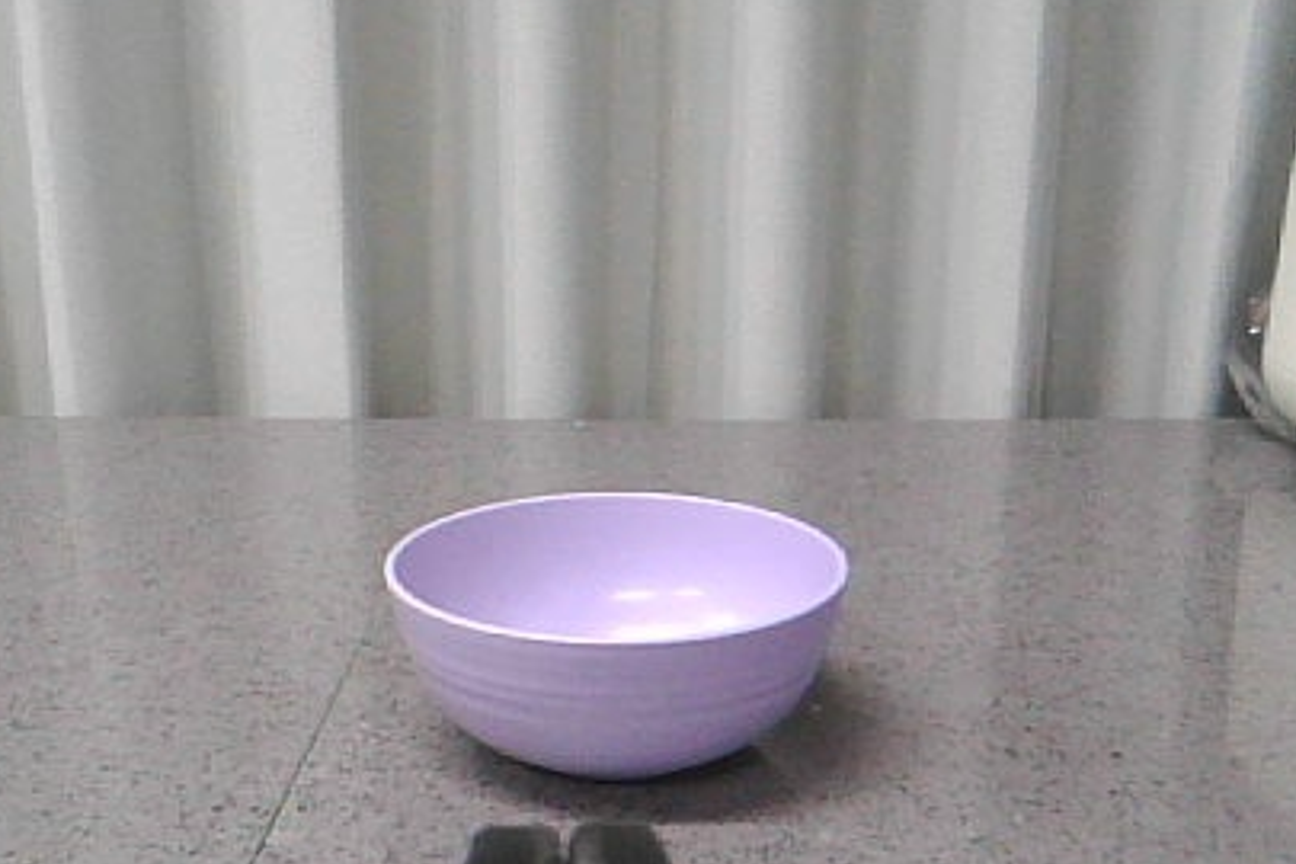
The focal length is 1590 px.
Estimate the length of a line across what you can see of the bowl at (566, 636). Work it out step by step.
True span ≈ 11.6 cm
Edge pixels: (401, 636), (827, 636)
Span in pixels = 827 - 401 = 426 px
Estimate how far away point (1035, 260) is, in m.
0.85
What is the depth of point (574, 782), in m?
0.45
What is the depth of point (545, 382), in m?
0.88
